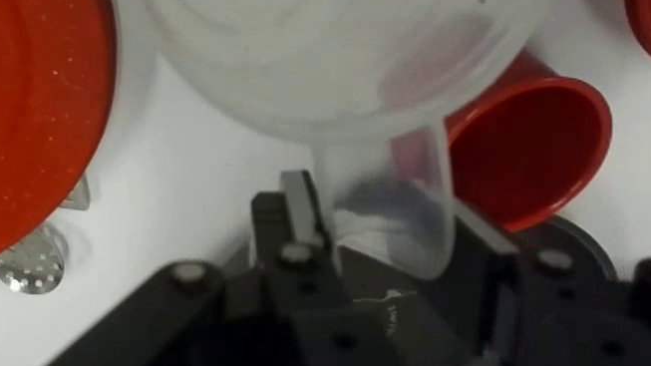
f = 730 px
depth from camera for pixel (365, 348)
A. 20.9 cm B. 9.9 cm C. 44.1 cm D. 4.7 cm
B. 9.9 cm
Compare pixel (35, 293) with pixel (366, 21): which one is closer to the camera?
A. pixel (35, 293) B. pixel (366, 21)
B. pixel (366, 21)
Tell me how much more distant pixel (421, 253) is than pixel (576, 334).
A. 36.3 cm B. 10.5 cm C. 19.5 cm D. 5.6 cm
D. 5.6 cm
